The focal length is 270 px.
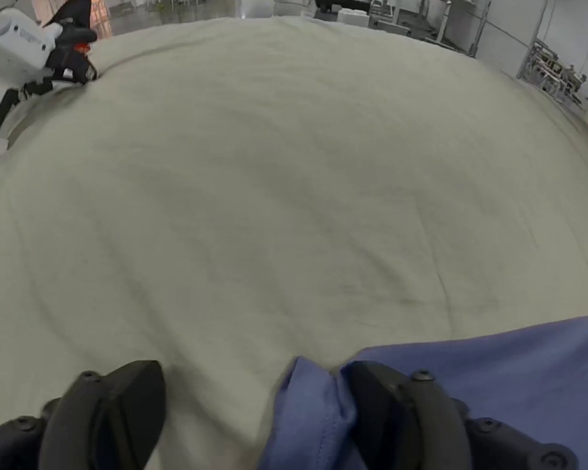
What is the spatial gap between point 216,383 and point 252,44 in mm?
411

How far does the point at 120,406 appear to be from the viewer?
2.34 inches

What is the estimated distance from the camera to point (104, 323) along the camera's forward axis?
10.1 cm

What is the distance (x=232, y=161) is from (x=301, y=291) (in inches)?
3.89

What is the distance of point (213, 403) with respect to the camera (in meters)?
0.09

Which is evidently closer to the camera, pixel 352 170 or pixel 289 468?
pixel 289 468

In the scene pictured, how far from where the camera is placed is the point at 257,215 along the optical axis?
145 millimetres

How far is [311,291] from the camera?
0.403 ft

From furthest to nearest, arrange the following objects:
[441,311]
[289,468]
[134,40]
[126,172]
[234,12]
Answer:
[234,12] → [134,40] → [126,172] → [441,311] → [289,468]

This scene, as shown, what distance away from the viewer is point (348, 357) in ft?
0.35

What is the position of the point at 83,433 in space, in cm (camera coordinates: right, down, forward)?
(-5.2, 5.1, 4.1)

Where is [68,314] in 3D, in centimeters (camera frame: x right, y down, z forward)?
(-11.4, 4.1, 10.0)

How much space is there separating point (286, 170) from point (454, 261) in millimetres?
115

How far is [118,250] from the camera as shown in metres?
0.12

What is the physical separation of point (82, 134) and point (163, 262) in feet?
0.60

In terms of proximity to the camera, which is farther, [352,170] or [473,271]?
[352,170]

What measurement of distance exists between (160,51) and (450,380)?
0.50 metres

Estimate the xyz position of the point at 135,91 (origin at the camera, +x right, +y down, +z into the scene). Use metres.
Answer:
(-0.169, -0.163, 0.235)

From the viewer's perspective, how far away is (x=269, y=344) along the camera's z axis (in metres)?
0.11

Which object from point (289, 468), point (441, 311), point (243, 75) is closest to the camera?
point (289, 468)

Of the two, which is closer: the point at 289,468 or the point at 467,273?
the point at 289,468

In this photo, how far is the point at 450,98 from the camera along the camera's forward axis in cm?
28.1

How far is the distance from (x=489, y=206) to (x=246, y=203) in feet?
0.58
